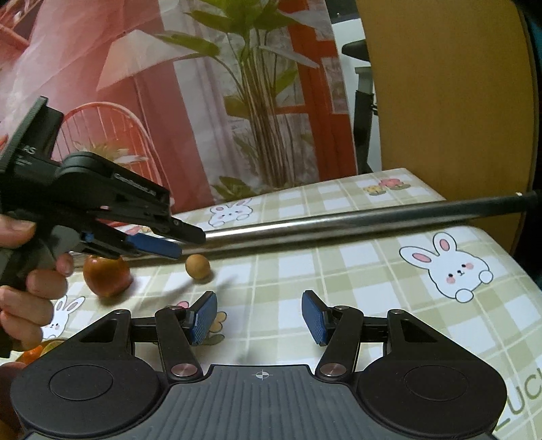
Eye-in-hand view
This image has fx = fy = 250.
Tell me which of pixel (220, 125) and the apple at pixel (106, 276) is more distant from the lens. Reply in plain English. Seen from the camera, of pixel (220, 125) and the apple at pixel (106, 276) the further one is pixel (220, 125).
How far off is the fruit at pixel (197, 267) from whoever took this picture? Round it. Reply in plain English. The camera is separated from the fruit at pixel (197, 267) by 26 centimeters.
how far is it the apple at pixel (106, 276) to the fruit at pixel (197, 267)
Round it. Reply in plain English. The direct distance between the apple at pixel (106, 276) and the fruit at pixel (197, 267) works out to 11 centimeters.
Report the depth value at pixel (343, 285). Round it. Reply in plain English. From the lens, pixel (343, 285) is about 21 centimeters away.
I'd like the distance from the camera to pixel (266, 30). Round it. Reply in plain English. In this image, the depth of pixel (266, 30) is roughly 43 centimeters.
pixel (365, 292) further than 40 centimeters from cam no
